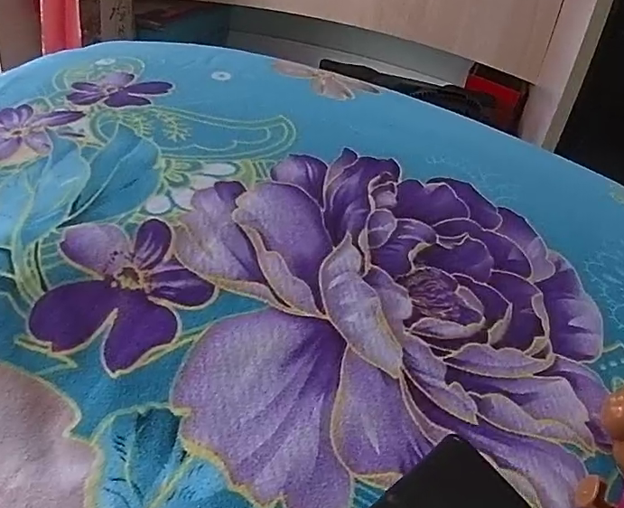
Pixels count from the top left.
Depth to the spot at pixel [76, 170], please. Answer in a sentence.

It's roughly 257 millimetres from the lens.

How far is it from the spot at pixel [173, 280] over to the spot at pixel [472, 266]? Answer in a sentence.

My estimate is 132 millimetres.

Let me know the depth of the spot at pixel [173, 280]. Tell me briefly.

Roughly 203 millimetres.

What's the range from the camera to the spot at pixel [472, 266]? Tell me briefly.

Depth: 247 millimetres.

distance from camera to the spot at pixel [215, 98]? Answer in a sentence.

That's 340 millimetres.

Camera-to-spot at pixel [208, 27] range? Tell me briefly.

1511 millimetres, roughly.

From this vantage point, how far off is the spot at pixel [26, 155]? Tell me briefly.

Close to 264 millimetres.

